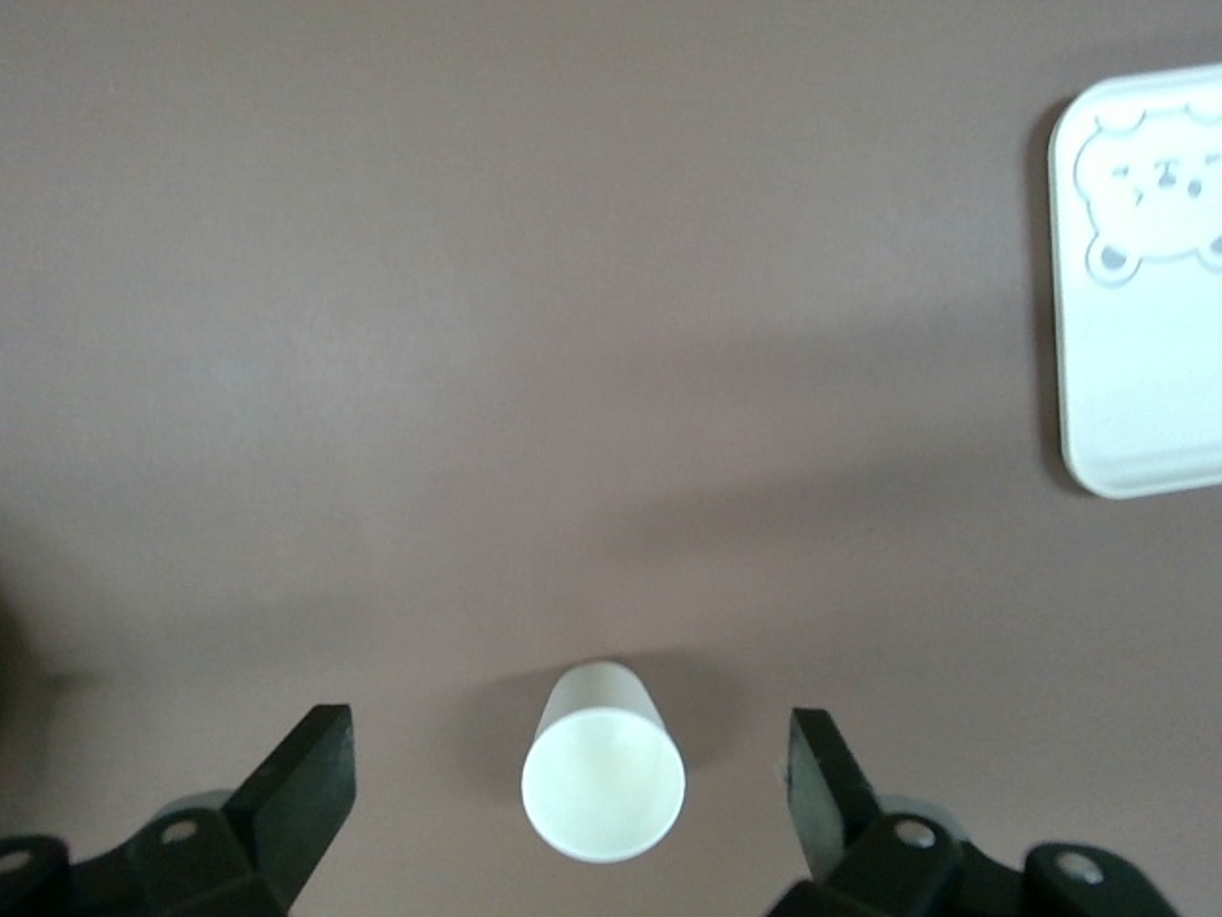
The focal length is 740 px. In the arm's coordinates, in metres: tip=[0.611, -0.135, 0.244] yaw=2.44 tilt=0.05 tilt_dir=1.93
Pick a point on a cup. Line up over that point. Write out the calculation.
Cup: at (604, 782)
Where the gripper would land: (577, 527)
Offset right in the image ≈ 0.010 m
Offset up in the image ≈ -0.106 m
Image right, in the arm's axes = (cos(yaw), sin(yaw)) = (cos(2.44), sin(2.44)) = (-0.764, 0.645)
Image up, in the arm's axes = (-sin(yaw), cos(yaw)) = (-0.645, -0.764)
Move = offset right * image right + offset up * image up = 0.010 * (-0.764, 0.645) + (-0.106) * (-0.645, -0.764) = (0.061, 0.087) m
Goal = tip + move = (0.611, -0.135) + (0.061, 0.087) = (0.672, -0.048) m
Length of the move = sqrt(0.061^2 + 0.087^2) = 0.106 m
Lined up before the move (within 0.02 m)? 0.106 >= 0.02, so no
